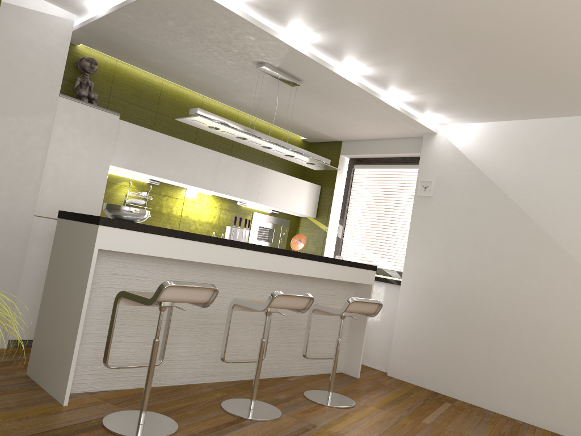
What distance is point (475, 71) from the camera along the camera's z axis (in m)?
3.95

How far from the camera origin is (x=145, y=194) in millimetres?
5156

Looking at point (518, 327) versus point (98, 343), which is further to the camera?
point (518, 327)

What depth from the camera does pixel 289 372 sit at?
460 centimetres

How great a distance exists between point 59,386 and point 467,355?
3.60m

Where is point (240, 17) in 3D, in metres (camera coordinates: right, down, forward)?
(-0.35, -1.40, 3.51)

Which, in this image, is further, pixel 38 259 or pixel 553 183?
pixel 553 183

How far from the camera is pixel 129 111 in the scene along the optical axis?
16.5 feet

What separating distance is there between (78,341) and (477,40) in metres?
3.24

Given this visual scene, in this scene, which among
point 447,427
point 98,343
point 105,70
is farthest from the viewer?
point 105,70

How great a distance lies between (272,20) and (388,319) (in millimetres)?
3465

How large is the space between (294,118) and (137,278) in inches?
121

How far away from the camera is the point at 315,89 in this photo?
473cm

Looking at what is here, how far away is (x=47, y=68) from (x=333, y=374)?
11.0 feet

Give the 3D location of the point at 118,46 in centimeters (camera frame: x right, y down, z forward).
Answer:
(-153, -153, 448)

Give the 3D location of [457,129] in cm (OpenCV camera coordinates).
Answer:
(176, -93, 532)

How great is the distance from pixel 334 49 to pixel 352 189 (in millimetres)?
2787

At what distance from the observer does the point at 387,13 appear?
329 centimetres

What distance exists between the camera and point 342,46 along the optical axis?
153 inches

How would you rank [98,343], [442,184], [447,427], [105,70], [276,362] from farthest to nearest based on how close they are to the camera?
[442,184] → [105,70] → [276,362] → [447,427] → [98,343]

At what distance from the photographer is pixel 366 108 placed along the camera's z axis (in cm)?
503

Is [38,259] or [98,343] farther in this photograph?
[38,259]

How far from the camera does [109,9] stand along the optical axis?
382 centimetres
